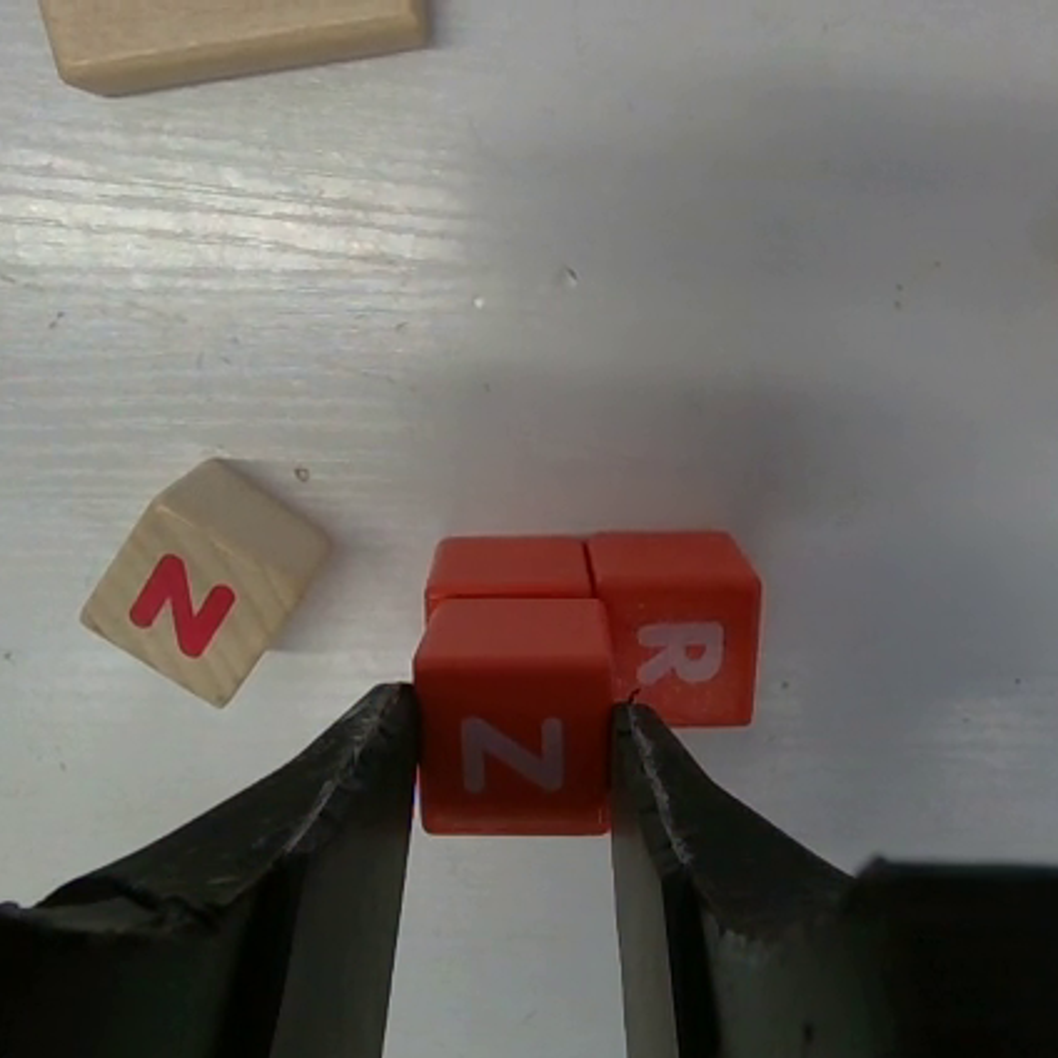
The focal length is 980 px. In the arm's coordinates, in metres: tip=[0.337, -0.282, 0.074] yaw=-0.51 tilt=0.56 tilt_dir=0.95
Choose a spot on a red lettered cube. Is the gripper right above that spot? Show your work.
Red lettered cube: pixel (510, 672)
Where the gripper would land: (511, 717)
Offset right in the picture ≈ -0.001 m
Offset up in the picture ≈ 0.010 m
Picture right, in the arm's axes = (cos(yaw), sin(yaw)) = (cos(-0.51), sin(-0.51)) = (0.873, -0.488)
Picture up, in the arm's axes = (-sin(yaw), cos(yaw)) = (0.488, 0.873)
Move = offset right × picture right + offset up × picture up = -0.001 × (0.873, -0.488) + 0.010 × (0.488, 0.873) = (0.004, 0.009) m
New position = tip + move = (0.337, -0.282) + (0.004, 0.009) = (0.341, -0.273) m
Length of the move = √(0.004² + 0.009²) = 0.010 m
Lined up (within 0.02 m)? 0.010 < 0.02, so yes
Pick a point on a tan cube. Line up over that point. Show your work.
Tan cube: pixel (198, 592)
Where the gripper would land: (511, 717)
Offset right in the picture ≈ -0.054 m
Offset up in the picture ≈ 0.011 m
Picture right, in the arm's axes = (cos(yaw), sin(yaw)) = (cos(-0.51), sin(-0.51)) = (0.873, -0.488)
Picture up, in the arm's axes = (-sin(yaw), cos(yaw)) = (0.488, 0.873)
Move = offset right × picture right + offset up × picture up = -0.054 × (0.873, -0.488) + 0.011 × (0.488, 0.873) = (-0.042, 0.036) m
New position = tip + move = (0.337, -0.282) + (-0.042, 0.036) = (0.295, -0.246) m
Length of the move = √((-0.042)² + 0.036²) = 0.055 m
Lined up before moving (within 0.02 m)? 0.055 ≥ 0.02, so no
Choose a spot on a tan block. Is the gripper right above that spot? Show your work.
Tan block: pixel (116, 48)
Where the gripper would land: (511, 717)
Offset right in the picture ≈ -0.062 m
Offset up in the picture ≈ 0.098 m
Picture right, in the arm's axes = (cos(yaw), sin(yaw)) = (cos(-0.51), sin(-0.51)) = (0.873, -0.488)
Picture up, in the arm's axes = (-sin(yaw), cos(yaw)) = (0.488, 0.873)
Move = offset right × picture right + offset up × picture up = -0.062 × (0.873, -0.488) + 0.098 × (0.488, 0.873) = (-0.006, 0.116) m
New position = tip + move = (0.337, -0.282) + (-0.006, 0.116) = (0.331, -0.166) m
Length of the move = √((-0.006)² + 0.116²) = 0.116 m
Lined up (within 0.02 m)? 0.116 ≥ 0.02, so no
